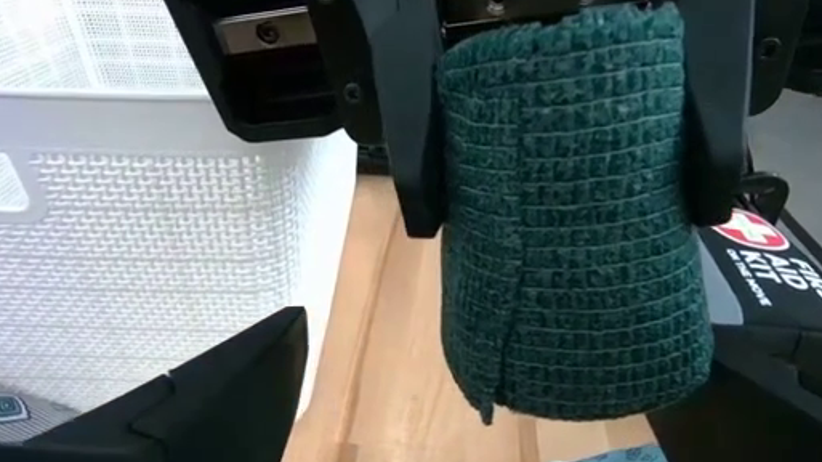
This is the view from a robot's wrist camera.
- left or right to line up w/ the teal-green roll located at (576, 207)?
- Right.
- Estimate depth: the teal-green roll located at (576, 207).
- 7.5 cm.
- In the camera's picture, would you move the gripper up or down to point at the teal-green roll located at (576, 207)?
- Up.
